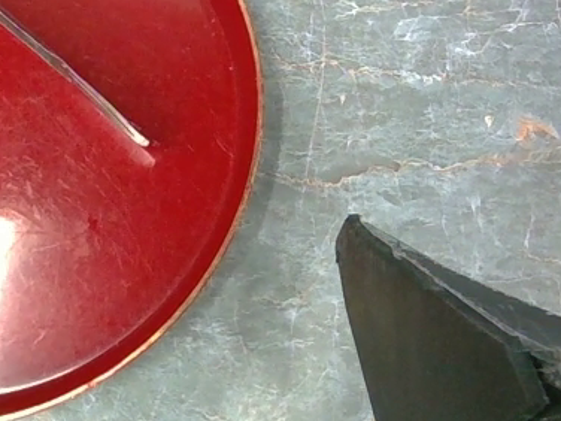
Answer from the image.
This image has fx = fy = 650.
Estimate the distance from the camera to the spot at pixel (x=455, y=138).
approx. 13.3 in

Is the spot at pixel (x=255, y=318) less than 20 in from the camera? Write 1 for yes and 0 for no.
1

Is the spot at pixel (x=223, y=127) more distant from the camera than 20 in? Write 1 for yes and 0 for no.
0

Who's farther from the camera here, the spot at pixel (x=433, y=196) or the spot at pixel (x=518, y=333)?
the spot at pixel (x=433, y=196)

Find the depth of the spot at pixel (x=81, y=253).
approx. 12.0 in

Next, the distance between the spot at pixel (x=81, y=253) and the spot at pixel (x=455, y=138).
approx. 7.6 in

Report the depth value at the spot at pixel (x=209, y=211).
approx. 12.4 in

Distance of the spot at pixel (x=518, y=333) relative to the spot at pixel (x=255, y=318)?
approx. 9.0 in

